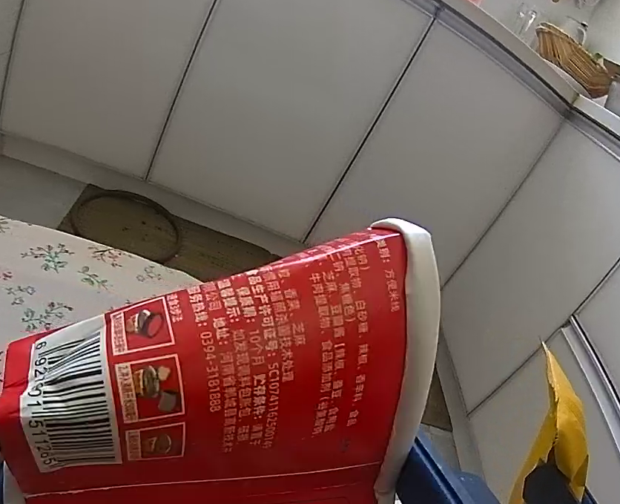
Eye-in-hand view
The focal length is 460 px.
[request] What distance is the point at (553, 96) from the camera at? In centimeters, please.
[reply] roughly 94.0 cm
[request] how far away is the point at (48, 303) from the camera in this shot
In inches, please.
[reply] roughly 15.3 in
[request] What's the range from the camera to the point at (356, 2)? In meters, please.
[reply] roughly 0.826 m
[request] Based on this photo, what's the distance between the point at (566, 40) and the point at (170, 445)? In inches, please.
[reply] roughly 48.7 in
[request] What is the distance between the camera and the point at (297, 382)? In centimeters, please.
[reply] roughly 8.5 cm
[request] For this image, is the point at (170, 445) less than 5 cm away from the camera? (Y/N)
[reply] N
